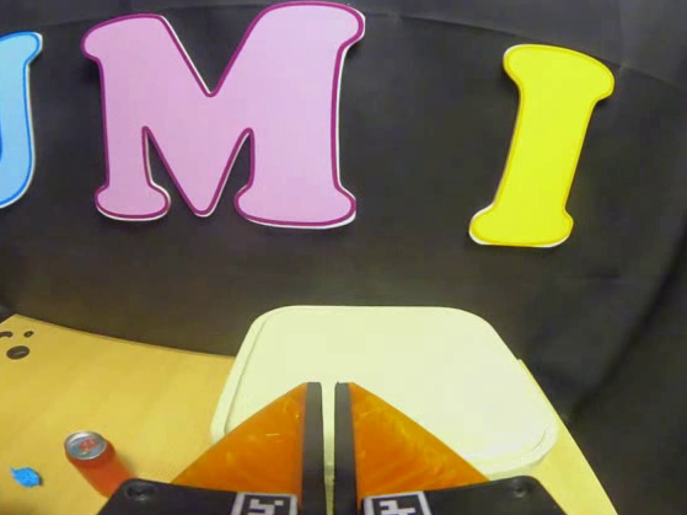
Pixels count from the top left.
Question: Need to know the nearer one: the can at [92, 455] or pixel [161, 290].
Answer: can at [92, 455]

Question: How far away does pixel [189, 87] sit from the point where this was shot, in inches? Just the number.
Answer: 15.6

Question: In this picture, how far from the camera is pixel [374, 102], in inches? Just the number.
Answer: 16.3

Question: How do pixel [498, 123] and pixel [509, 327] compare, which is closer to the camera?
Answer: pixel [498, 123]

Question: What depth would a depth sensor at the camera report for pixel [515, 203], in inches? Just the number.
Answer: 18.7

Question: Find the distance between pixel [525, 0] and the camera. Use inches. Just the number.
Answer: 13.3

